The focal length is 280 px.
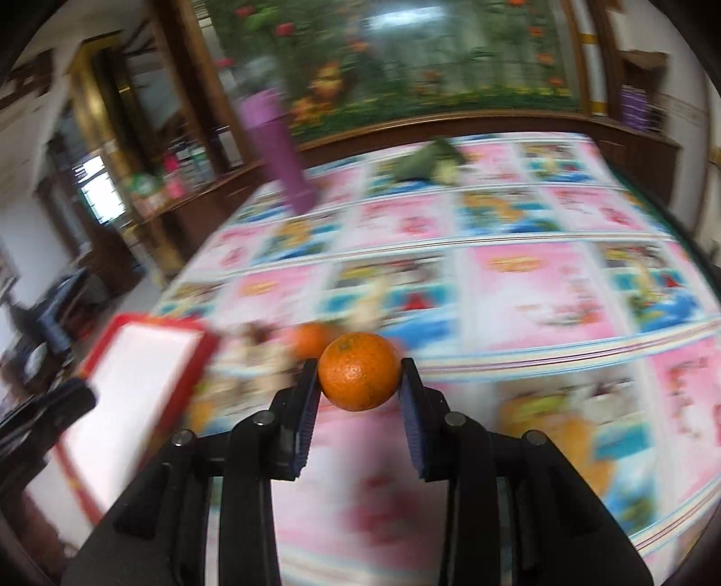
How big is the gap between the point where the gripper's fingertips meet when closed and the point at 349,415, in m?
0.069

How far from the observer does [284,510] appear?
0.136m

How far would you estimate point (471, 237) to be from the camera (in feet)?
0.930

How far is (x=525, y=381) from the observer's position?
15.7 cm

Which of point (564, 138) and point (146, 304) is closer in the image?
point (564, 138)

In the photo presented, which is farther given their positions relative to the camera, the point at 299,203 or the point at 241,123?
the point at 241,123

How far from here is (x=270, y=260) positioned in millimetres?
375

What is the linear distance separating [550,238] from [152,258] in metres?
2.588

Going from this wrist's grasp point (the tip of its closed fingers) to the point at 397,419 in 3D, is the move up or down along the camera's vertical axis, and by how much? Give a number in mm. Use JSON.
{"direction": "down", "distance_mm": 43}

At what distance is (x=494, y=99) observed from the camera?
905 millimetres

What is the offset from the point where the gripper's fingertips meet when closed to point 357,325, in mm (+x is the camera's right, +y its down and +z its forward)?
(-1, -12, 111)

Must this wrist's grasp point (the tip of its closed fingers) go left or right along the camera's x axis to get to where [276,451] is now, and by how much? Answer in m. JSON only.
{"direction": "left", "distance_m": 0.023}

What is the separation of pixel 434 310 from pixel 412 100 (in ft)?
4.062

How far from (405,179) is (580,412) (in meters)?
0.436

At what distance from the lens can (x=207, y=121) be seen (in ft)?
4.064

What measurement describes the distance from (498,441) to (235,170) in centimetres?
171.2

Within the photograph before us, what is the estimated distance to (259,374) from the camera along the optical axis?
0.229 metres

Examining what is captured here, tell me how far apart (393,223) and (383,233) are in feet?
0.080

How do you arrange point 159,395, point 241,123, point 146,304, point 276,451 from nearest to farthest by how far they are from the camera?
point 276,451 < point 159,395 < point 241,123 < point 146,304

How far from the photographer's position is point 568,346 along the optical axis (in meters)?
0.161

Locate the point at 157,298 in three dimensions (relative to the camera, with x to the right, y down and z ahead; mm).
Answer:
(-2026, 8, 2282)

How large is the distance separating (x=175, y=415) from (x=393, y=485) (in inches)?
8.11

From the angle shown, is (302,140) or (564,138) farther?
(302,140)

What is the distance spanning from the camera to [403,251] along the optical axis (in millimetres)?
298

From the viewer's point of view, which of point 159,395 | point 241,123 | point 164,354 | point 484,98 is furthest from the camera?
point 241,123

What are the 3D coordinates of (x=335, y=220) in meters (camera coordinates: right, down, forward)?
(-0.033, -0.117, 0.408)

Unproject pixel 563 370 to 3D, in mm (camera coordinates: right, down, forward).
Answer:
(145, 51, 150)
